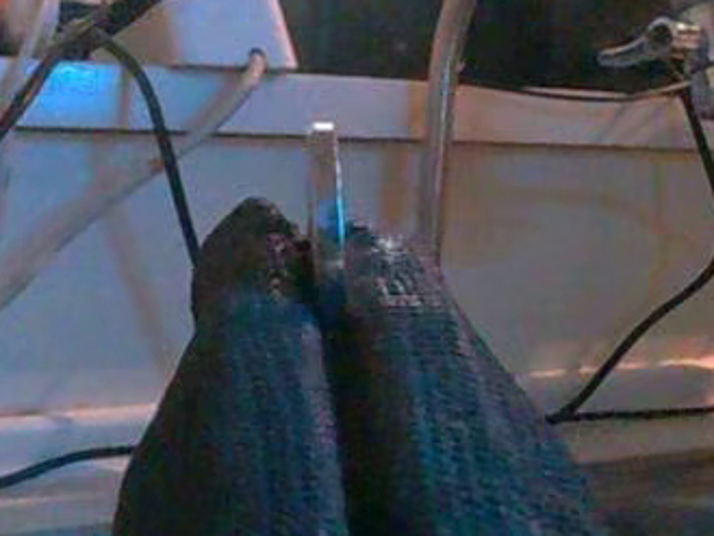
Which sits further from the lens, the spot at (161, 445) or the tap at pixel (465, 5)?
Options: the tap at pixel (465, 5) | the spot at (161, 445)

the tap at pixel (465, 5)

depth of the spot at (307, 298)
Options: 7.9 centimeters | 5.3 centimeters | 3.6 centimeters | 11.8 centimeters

7.9 centimeters

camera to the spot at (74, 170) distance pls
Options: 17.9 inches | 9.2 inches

17.9 inches

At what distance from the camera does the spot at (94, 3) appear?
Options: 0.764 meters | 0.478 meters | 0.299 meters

0.478 meters

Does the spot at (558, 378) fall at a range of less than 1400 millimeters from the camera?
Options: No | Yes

Yes

